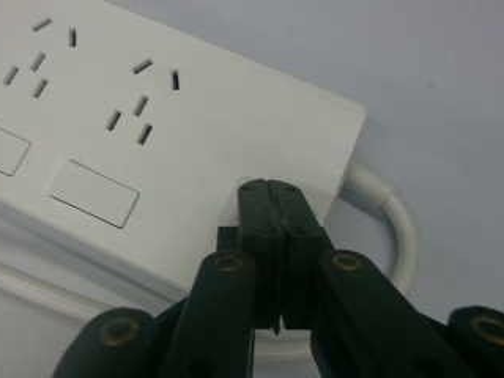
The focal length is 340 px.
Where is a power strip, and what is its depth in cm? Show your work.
Pixel: (90, 122)
Endpoints: (60, 243), (151, 21)
Size in pixels = √((151 − 60)² + (243 − 21)²) = 240 px
Actual size ≈ 9.5 cm
Depth = focal length × actual size / size in pixels = 340 × 9.5 / 240 = 13.5 cm
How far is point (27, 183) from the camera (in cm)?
11.8
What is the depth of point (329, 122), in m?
0.122
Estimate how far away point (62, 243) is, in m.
0.138
